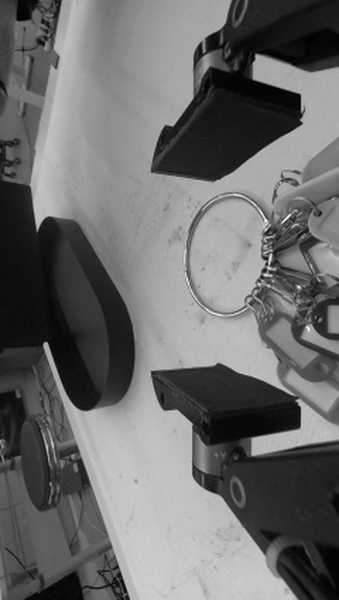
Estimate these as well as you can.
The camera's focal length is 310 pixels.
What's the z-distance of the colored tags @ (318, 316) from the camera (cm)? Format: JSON {"estimate_cm": 15}
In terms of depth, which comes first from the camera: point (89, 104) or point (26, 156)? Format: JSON {"estimate": "point (89, 104)"}
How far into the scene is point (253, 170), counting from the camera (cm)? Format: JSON {"estimate_cm": 20}
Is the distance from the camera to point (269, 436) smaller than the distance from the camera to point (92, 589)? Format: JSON {"estimate": true}
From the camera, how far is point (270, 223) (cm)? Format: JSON {"estimate_cm": 19}
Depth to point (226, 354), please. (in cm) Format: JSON {"estimate_cm": 23}
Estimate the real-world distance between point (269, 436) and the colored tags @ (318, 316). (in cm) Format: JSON {"estimate_cm": 9}
